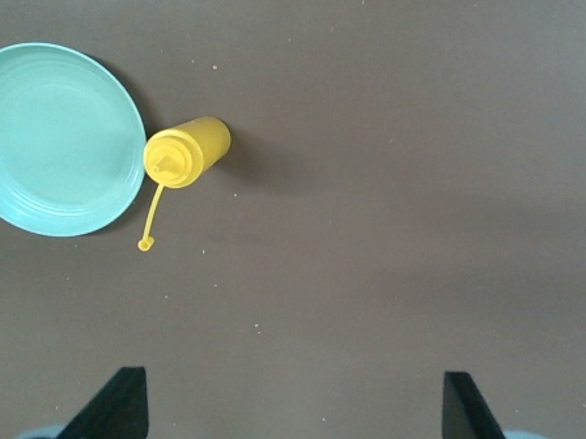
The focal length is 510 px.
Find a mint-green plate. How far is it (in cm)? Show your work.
Location: (46, 130)
Edge pixels: (47, 45), (47, 234)
Size in pixels = 234 - 45 = 189 px
Actual size ≈ 19.6 cm
Distance = focal length * actual size / size in pixels = 510 * 19.6 / 189 = 52.9 cm
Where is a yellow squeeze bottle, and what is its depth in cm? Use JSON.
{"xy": [182, 150], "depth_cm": 38.7}
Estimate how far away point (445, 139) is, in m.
0.537
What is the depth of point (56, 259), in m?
0.569
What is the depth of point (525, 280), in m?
0.580
